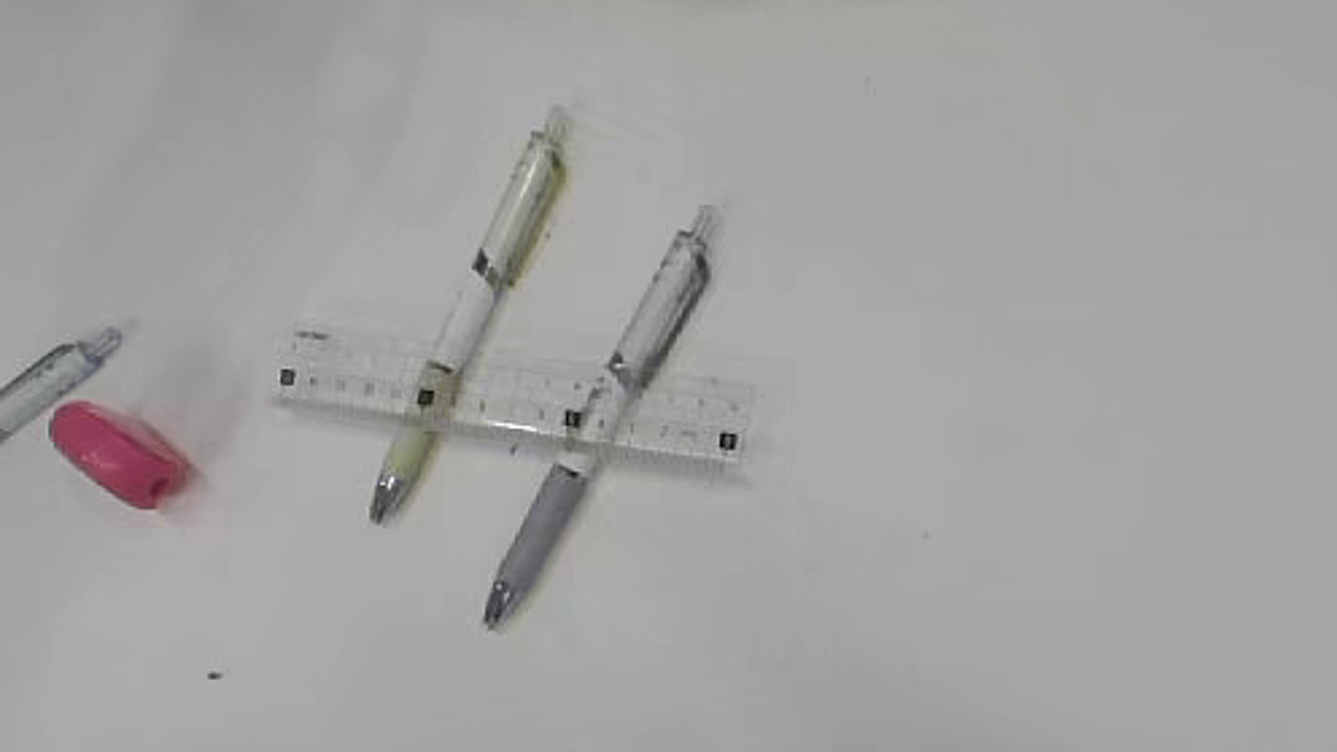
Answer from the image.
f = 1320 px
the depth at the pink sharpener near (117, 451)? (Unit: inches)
16.8
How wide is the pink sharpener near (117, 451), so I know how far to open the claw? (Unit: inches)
1.0
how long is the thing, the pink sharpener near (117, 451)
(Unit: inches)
1.7
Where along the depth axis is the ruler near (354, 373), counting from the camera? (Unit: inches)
17.1
